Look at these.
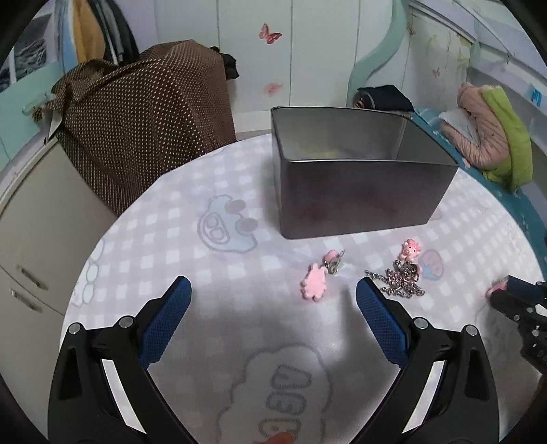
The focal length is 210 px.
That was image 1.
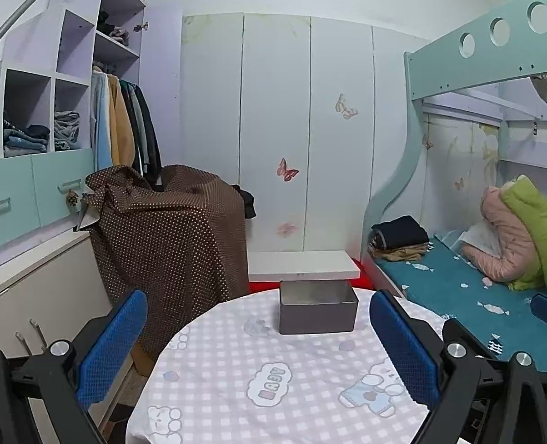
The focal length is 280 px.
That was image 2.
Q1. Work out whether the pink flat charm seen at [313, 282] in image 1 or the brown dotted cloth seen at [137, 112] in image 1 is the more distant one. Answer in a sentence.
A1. The brown dotted cloth is deeper.

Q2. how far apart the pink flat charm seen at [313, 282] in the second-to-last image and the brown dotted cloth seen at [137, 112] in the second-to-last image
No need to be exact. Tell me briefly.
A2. roughly 22 inches

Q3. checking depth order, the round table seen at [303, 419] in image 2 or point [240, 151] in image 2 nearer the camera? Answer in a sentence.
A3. The round table seen at [303, 419] in image 2 sits closer.

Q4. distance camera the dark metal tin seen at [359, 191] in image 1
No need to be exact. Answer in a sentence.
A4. Its depth is about 5 inches.

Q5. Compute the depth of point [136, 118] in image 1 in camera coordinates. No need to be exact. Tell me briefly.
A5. Looks like 16 inches.

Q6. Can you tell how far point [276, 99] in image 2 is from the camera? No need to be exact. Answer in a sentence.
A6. The depth is 58 inches.

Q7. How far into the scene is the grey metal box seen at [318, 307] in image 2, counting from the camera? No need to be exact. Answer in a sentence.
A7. It's about 19 inches away.

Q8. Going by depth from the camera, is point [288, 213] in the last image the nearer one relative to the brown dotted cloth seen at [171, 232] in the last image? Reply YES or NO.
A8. NO

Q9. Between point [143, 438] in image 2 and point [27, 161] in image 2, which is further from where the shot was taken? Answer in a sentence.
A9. Point [27, 161] in image 2 lies farther out.

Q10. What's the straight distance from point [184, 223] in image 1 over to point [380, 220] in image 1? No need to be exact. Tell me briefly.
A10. Roughly 6 inches.

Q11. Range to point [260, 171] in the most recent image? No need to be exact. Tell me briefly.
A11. Estimated at 63 inches.

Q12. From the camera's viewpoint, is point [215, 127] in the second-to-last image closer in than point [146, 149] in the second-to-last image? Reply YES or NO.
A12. NO

